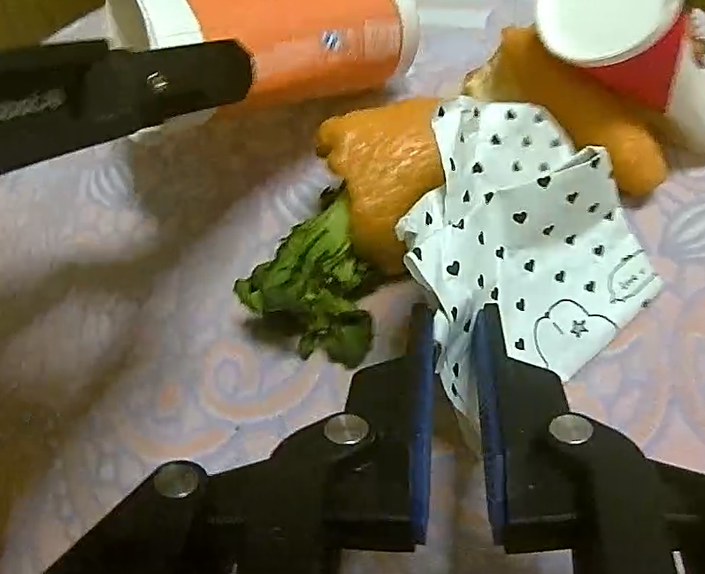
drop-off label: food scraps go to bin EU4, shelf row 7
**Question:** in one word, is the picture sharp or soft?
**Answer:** soft

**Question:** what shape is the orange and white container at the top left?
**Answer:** a cylinder

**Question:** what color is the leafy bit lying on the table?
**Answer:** dark green

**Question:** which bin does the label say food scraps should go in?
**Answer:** the food scraps should go in bin EU4.

**Question:** depth from camera for the patterned cloth at column 175, row 326
I need it in cm. Format: JSON
**Answer:** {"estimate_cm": 17.9}

**Question:** The spot at column 613, row 26 — depth in cm? Format: JSON
**Answer:** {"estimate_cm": 14.1}

**Question:** Work out how far pixel column 390, row 520 is from the camera's viewpoint. I need it in cm. Format: JSON
**Answer:** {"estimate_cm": 7.1}

**Question:** what depth is the white heart-print paper napkin at column 520, row 228 at
I need it in cm. Format: JSON
**Answer:** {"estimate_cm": 14.0}

